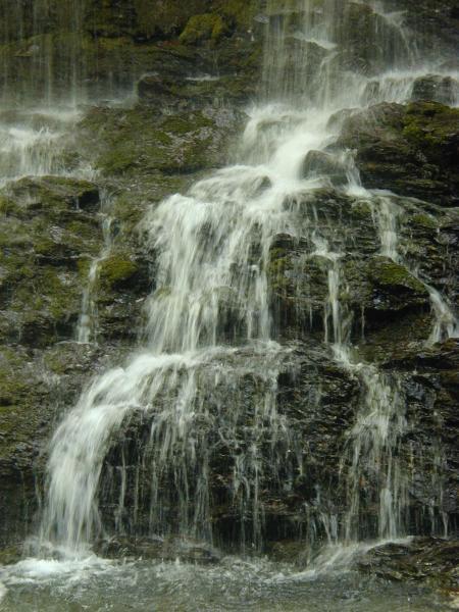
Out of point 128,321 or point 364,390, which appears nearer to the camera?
point 364,390

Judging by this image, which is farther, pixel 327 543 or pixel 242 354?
pixel 242 354

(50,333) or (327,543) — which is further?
(50,333)

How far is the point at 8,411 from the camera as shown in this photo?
30.0ft

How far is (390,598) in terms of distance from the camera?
6.71 meters

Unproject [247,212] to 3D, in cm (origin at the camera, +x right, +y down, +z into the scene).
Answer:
(29, -151, 1138)

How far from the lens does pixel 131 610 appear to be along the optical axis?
6.67 m

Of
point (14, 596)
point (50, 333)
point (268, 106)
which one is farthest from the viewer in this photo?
point (268, 106)

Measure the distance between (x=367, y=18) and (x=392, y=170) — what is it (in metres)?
7.83

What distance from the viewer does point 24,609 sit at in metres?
6.79

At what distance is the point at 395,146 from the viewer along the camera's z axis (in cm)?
1236

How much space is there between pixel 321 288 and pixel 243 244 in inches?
61.4

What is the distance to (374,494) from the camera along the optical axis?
791 centimetres

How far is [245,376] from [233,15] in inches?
516

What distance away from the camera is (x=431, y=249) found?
34.4ft

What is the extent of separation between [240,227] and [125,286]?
2.03m

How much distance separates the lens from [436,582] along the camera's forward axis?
22.5 ft

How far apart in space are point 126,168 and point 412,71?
25.7 feet

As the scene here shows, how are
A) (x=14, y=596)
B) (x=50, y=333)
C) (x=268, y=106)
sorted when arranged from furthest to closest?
(x=268, y=106) → (x=50, y=333) → (x=14, y=596)

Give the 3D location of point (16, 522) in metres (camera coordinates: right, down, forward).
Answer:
(-2.56, 2.61, 8.48)

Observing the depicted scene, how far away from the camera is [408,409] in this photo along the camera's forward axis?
8.38m

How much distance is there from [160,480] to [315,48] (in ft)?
43.3

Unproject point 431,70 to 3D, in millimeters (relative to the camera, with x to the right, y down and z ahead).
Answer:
(4935, -5730, 17141)
